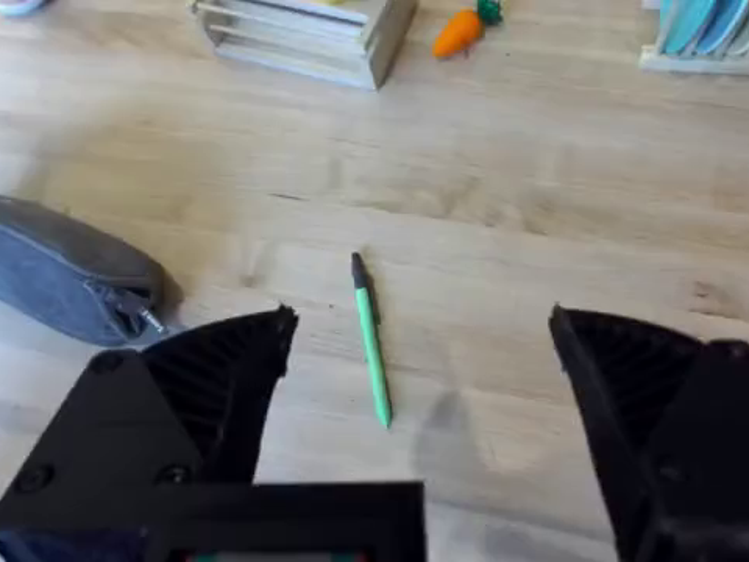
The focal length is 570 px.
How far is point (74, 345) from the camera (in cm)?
50.7
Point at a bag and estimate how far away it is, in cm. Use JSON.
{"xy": [52, 266], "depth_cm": 43.9}
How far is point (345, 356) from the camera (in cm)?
47.2
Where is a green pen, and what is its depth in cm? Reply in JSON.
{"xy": [364, 283], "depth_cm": 47.7}
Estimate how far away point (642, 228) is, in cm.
47.3
